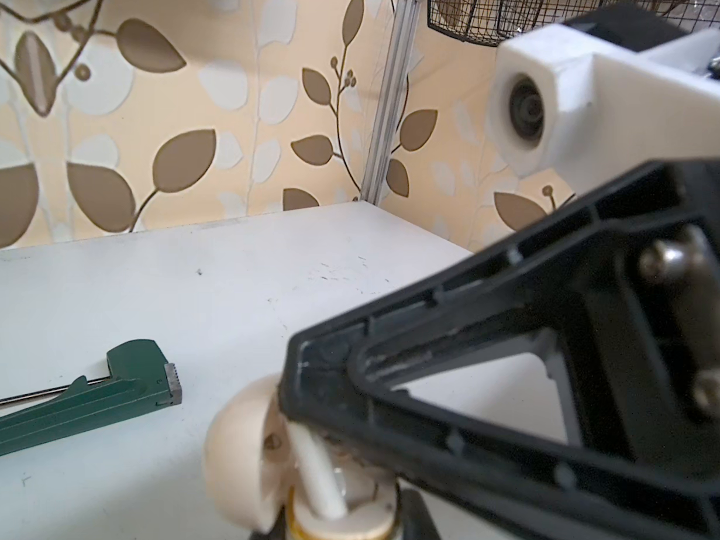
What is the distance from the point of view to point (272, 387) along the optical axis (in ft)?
0.27

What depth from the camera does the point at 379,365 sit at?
0.262 feet

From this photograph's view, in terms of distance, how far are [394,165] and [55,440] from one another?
29.75 inches

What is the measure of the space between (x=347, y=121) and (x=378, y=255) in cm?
30.3

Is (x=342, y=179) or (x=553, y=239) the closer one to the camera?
(x=553, y=239)

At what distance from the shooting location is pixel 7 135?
1.349ft

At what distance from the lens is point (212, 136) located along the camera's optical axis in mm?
583

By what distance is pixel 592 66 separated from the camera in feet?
0.39

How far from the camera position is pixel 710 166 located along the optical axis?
0.264ft

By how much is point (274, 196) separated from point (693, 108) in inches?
25.94

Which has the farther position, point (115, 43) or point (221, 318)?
point (115, 43)

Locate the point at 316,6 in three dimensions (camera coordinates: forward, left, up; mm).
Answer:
(635, 71, 387)

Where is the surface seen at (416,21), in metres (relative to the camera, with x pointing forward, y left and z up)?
(0.772, -0.105, 0.441)

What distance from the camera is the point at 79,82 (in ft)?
1.45

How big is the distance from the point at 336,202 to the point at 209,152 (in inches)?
12.24

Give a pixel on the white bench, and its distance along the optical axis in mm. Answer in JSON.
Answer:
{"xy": [27, 303], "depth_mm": 352}

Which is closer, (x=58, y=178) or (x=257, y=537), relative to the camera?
(x=257, y=537)

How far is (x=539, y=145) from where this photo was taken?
12.8 centimetres
